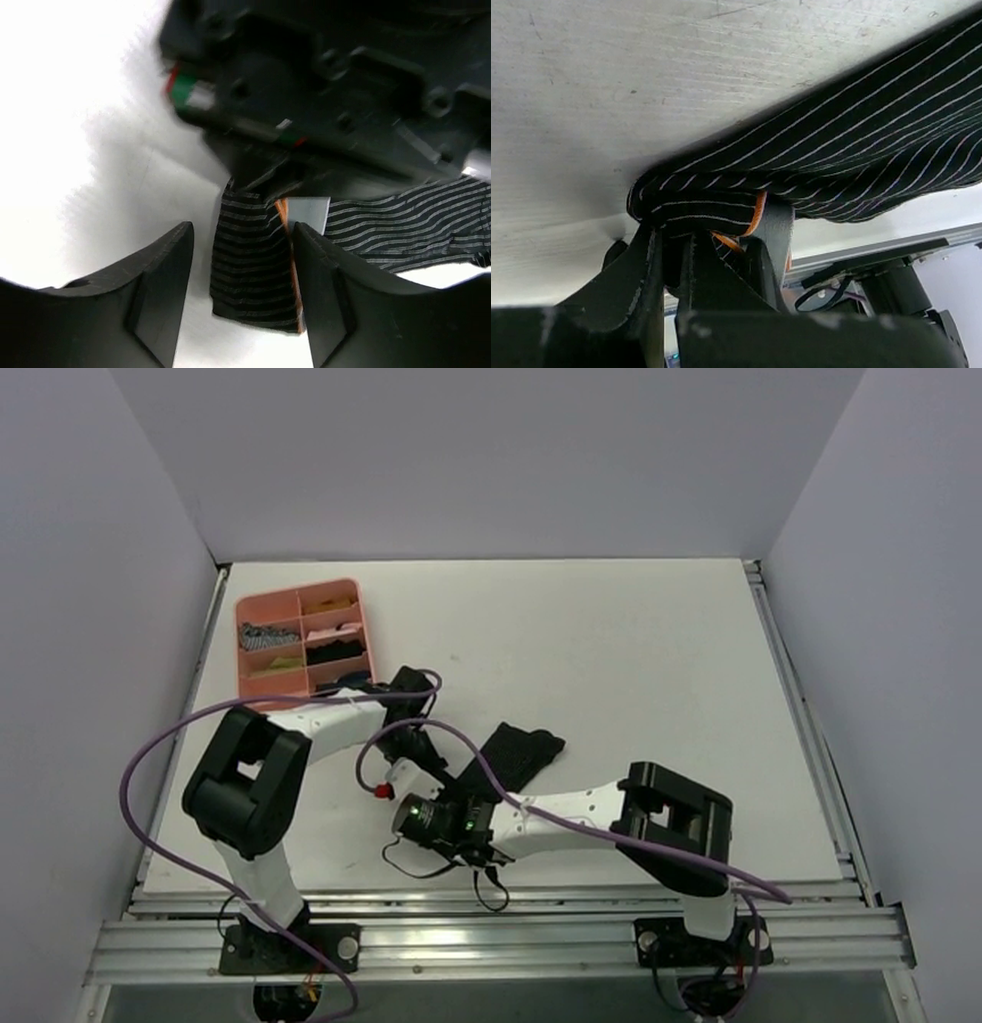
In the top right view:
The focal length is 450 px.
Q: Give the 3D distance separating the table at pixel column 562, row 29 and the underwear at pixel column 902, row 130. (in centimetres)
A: 9.8
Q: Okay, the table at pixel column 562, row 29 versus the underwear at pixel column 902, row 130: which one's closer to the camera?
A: table
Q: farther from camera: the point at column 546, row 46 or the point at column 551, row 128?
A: point at column 551, row 128
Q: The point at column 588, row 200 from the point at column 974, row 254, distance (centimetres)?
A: 76.5
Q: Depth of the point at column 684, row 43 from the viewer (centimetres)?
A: 8.8
